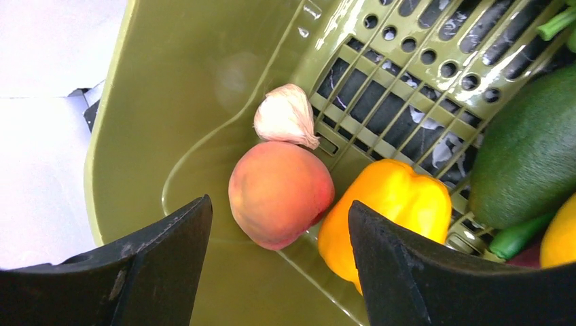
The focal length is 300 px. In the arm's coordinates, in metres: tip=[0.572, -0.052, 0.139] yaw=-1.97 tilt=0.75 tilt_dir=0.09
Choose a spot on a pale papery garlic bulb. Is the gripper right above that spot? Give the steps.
Pale papery garlic bulb: at (282, 118)
Spot straight below the gripper: (306, 182)
Offset right in the image ~ -0.025 m
Offset up in the image ~ 0.037 m
Image right, in the arm's axes = (cos(yaw), sin(yaw)) = (cos(-1.97), sin(-1.97)) = (-0.389, -0.921)
Image up, in the arm's axes = (-sin(yaw), cos(yaw)) = (0.921, -0.389)
Move = offset right * image right + offset up * image up = -0.025 * (-0.389, -0.921) + 0.037 * (0.921, -0.389) = (0.044, 0.009) m
Target = tip + move = (0.572, -0.052) + (0.044, 0.009) = (0.616, -0.043) m
Length of the move = sqrt(0.044**2 + 0.009**2) = 0.045 m
Lined up (within 0.02 m)? 0.045 >= 0.02, so no
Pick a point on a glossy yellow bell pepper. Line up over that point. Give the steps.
Glossy yellow bell pepper: at (403, 193)
Spot straight below the gripper: (306, 182)
Offset right in the image ~ 0.056 m
Offset up in the image ~ -0.002 m
Image right, in the arm's axes = (cos(yaw), sin(yaw)) = (cos(-1.97), sin(-1.97)) = (-0.389, -0.921)
Image up, in the arm's axes = (-sin(yaw), cos(yaw)) = (0.921, -0.389)
Move = offset right * image right + offset up * image up = 0.056 * (-0.389, -0.921) + (-0.002) * (0.921, -0.389) = (-0.024, -0.051) m
Target = tip + move = (0.572, -0.052) + (-0.024, -0.051) = (0.548, -0.103) m
Length of the move = sqrt((-0.024)**2 + (-0.051)**2) = 0.056 m
Lined up to begin with (within 0.02 m)? 0.056 >= 0.02, so no
